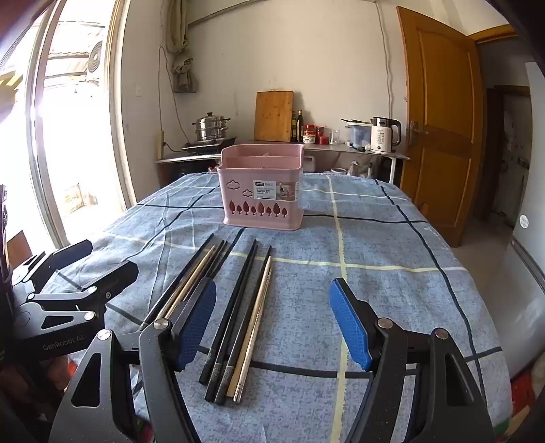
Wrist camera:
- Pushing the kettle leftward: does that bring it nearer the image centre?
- yes
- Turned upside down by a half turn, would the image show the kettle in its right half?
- no
